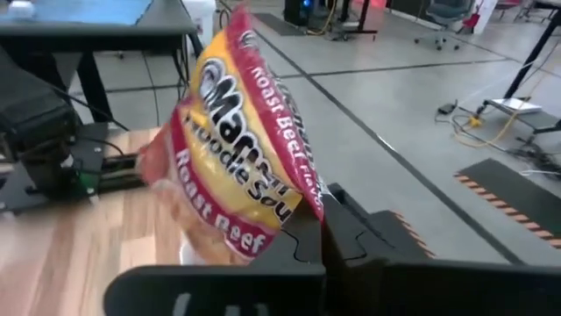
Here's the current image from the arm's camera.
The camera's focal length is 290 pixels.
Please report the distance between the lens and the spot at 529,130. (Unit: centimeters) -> 259.9 centimeters
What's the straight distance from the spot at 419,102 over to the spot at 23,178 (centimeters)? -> 317.8 centimeters
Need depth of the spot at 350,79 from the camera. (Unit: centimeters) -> 330.6 centimeters
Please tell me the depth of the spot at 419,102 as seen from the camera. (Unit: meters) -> 2.962 meters
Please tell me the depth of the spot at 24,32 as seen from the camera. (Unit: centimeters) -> 60.3 centimeters
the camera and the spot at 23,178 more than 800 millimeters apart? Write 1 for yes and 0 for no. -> 0
